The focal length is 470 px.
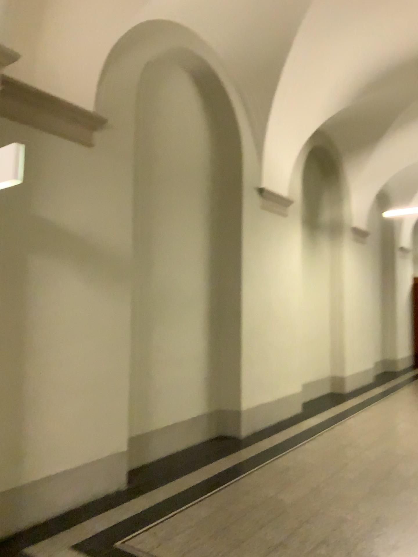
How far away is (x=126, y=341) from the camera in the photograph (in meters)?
4.06

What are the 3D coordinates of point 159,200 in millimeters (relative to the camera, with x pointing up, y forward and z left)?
(786, 4812, 522)

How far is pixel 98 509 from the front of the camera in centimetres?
349

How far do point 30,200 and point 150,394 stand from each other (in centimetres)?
227

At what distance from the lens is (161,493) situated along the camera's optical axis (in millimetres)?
3756

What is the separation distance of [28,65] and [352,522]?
3970mm

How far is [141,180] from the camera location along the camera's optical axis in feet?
15.4

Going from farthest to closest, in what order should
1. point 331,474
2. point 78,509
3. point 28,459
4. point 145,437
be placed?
point 145,437 > point 331,474 > point 78,509 > point 28,459

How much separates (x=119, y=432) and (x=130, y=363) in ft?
2.31

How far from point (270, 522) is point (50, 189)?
2866 millimetres

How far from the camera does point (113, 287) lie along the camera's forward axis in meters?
3.94

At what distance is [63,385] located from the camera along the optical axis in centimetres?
349

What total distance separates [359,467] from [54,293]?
321 centimetres

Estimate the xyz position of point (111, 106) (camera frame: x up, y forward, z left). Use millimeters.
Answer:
(1433, 3951, 832)

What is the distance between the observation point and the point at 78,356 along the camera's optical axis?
362 cm

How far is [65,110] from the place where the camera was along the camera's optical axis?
3535 millimetres

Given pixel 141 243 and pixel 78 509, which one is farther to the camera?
pixel 141 243

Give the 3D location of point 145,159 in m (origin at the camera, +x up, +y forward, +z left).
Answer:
(1.19, 4.73, 0.64)

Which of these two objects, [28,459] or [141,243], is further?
[141,243]

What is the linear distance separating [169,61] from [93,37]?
1330mm

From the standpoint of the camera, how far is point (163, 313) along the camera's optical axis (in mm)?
4840

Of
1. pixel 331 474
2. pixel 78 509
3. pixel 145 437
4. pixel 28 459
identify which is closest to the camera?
pixel 28 459
